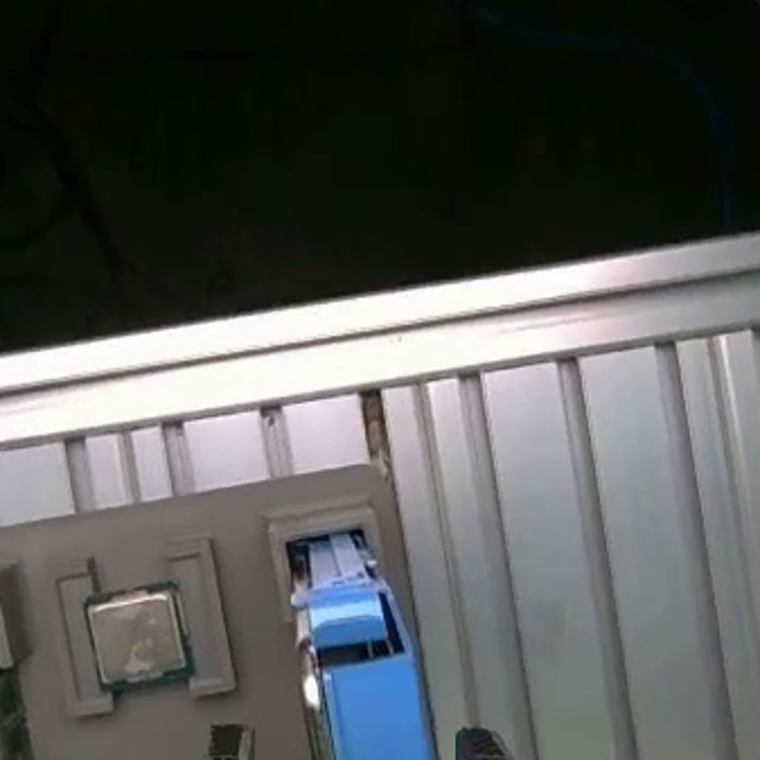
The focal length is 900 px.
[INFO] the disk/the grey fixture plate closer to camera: The disk
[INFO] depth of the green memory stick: 13.4 inches
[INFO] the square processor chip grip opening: 1.4 inches
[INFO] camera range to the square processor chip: 13.3 inches
